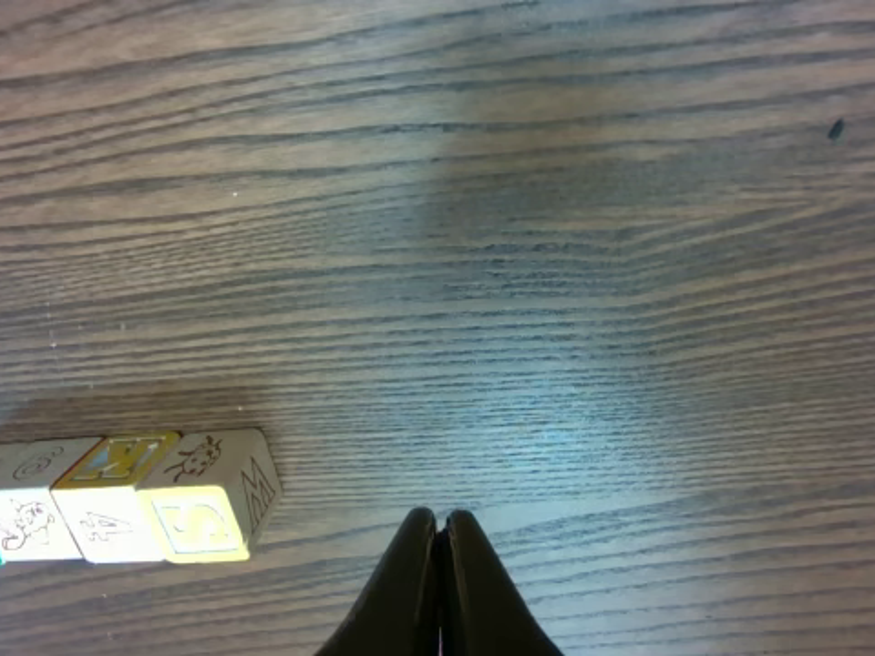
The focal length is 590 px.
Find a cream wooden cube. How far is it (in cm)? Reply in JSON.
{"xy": [210, 492], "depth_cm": 17.5}
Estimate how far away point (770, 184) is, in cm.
15.0
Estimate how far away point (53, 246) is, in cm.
18.1
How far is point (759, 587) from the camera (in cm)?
20.3
